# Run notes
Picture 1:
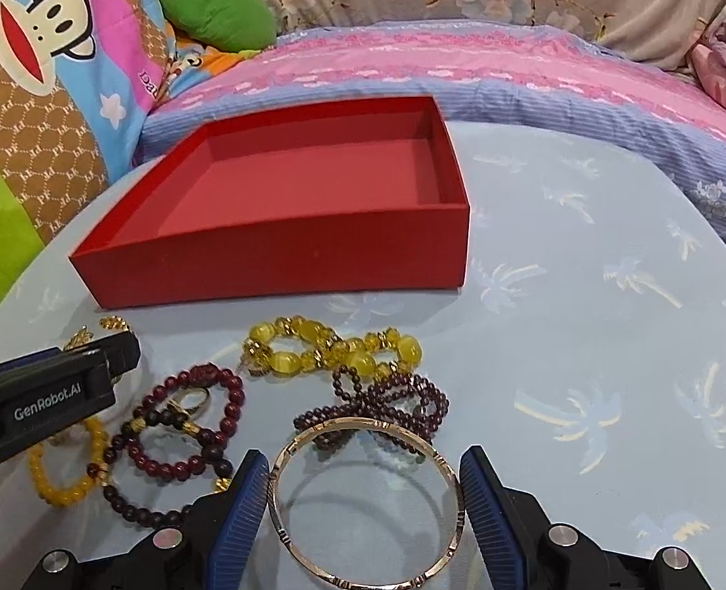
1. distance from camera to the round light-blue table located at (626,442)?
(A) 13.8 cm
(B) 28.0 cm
A
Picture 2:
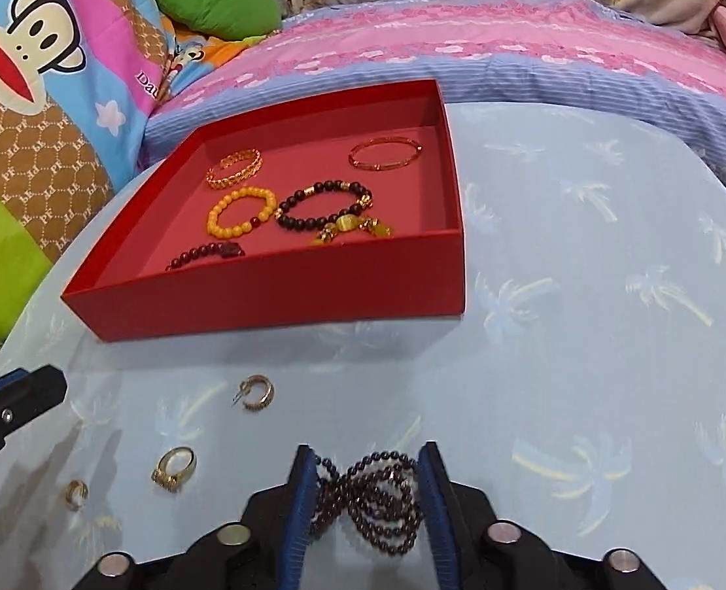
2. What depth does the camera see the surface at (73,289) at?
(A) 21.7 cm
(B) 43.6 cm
A
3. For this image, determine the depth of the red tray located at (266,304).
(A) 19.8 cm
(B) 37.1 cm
A
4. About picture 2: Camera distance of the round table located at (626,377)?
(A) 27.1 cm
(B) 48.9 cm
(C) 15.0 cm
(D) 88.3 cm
C
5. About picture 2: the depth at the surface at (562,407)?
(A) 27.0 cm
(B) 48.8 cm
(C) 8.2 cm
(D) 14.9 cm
D
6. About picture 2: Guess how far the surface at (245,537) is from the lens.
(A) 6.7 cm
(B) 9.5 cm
A
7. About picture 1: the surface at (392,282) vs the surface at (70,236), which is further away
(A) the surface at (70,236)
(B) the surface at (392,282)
A
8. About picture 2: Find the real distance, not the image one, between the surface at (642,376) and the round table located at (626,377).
1.0 cm.
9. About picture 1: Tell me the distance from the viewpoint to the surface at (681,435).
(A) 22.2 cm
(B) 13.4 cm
B
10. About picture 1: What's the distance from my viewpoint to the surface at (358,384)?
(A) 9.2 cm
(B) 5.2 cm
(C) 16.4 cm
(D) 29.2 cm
C
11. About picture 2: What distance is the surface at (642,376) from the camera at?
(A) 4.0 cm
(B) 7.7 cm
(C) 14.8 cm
C
